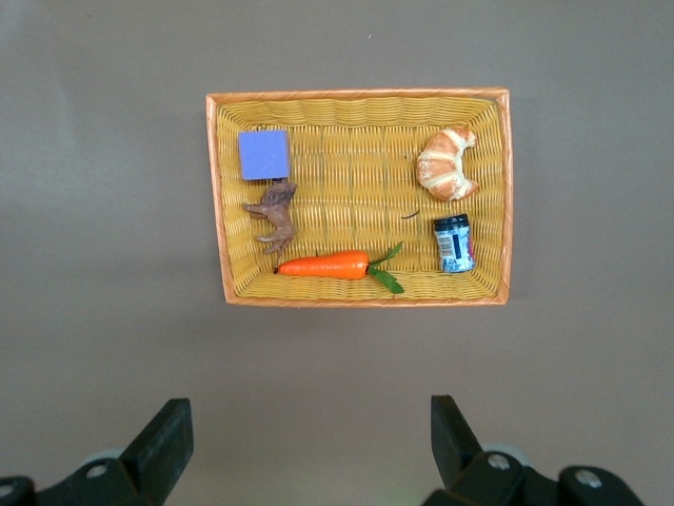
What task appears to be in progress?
A gripper appears to be positioned to pick up or place items in a basket.
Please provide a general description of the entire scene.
A rectangular yellow woven basket with an orange-brown rim rests on a plain grey surface and holds several small items, including a carrot, a croissant, a blue block, a brown toy animal and a small container with a dark lid. Two black gripper fingers are visible at the lower edge of the image.
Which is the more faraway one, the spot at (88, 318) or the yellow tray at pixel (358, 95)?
The spot at (88, 318).
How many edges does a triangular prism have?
A triangular prism has nine edges.
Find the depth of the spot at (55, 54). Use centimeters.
57.8 cm.
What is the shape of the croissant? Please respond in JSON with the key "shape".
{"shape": "crescent"}
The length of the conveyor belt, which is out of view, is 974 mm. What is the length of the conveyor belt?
The conveyor belt is 974 mm long.
